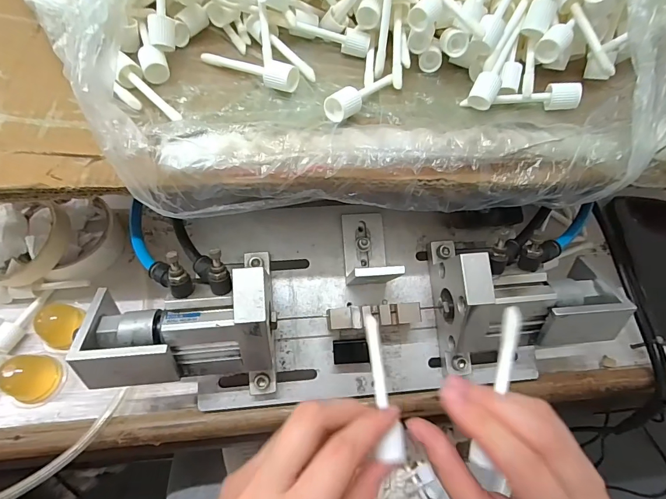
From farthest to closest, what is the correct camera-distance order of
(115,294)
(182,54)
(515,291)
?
(115,294)
(182,54)
(515,291)

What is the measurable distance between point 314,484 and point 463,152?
203 mm

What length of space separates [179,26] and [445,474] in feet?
1.18

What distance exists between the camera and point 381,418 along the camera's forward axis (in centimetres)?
20.5

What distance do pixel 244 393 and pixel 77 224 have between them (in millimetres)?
246

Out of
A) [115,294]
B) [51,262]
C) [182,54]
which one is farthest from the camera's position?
[115,294]

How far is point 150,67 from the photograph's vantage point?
0.28 m

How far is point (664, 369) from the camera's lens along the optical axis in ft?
1.07

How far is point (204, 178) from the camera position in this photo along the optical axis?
0.24 metres

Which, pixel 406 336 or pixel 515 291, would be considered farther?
pixel 406 336

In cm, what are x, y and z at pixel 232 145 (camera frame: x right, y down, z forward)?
(-6.3, -6.6, 24.0)

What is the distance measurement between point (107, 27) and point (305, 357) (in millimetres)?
253

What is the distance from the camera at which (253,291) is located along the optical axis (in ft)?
0.81

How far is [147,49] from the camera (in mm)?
278

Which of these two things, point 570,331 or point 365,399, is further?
point 365,399

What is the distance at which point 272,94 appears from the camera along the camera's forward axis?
283mm

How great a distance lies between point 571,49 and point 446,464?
0.32 meters

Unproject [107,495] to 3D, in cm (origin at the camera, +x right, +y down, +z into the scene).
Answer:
(-50.2, 54.7, 84.6)

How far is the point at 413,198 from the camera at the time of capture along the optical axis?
0.25m

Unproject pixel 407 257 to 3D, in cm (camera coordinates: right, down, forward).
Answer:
(6.5, 0.7, 33.1)

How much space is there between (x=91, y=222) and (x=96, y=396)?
179 mm

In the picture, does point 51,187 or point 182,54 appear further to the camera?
point 182,54

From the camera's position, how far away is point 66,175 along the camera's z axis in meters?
0.24
